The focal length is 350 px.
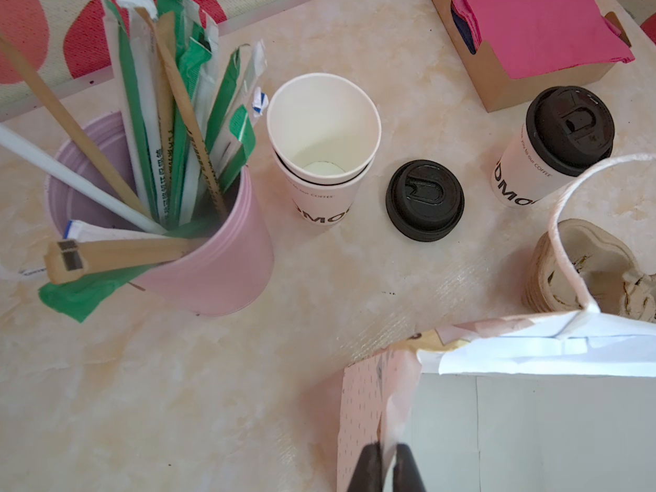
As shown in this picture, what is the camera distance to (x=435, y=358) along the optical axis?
10.6 centimetres

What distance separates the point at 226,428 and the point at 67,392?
13.6cm

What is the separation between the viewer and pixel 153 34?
18.3cm

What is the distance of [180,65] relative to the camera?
208 millimetres

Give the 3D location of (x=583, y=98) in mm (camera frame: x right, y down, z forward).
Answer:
(245, -133, 305)

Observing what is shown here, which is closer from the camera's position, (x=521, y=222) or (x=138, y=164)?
(x=138, y=164)

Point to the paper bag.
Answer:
[598, 440]

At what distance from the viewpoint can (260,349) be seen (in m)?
0.353

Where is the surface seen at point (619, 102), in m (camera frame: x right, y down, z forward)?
(0.429, -0.198, 0.459)

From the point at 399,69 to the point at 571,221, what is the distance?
0.918 ft

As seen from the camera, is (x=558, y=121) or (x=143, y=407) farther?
(x=143, y=407)

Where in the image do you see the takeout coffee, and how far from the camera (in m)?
(525, 168), 0.336 m

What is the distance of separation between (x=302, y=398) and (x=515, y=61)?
1.417ft

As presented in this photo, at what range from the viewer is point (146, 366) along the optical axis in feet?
1.141

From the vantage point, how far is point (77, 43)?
0.434 m

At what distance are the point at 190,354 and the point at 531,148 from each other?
373 mm

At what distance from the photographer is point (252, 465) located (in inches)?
12.72

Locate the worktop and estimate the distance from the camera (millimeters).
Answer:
[108,440], 330 millimeters

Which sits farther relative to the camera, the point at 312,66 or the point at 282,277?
the point at 312,66

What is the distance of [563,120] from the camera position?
0.295 meters
